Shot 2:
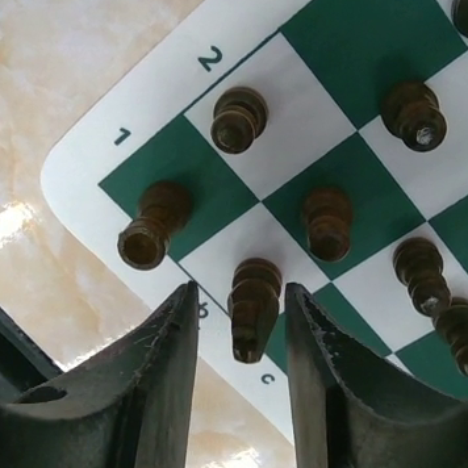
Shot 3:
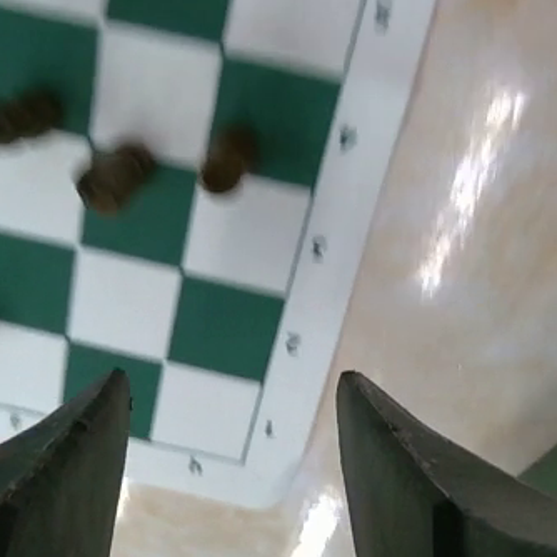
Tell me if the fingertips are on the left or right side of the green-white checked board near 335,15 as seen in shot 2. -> Left
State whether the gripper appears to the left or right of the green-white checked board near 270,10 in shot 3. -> Left
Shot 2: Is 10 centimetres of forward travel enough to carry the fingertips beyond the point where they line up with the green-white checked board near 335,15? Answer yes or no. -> Yes
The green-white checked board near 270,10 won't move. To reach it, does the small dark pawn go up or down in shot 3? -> Up
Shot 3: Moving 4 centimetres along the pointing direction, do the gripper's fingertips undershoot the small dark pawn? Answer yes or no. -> Yes
